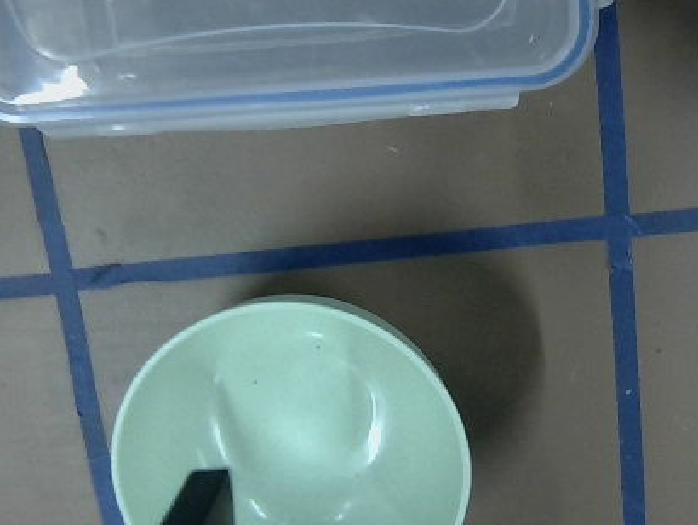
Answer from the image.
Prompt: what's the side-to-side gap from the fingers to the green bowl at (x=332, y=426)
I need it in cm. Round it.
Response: Left: 5 cm.

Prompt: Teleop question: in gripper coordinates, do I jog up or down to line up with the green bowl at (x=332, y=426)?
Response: Down.

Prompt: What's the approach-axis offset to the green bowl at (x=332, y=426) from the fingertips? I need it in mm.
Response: 180 mm.

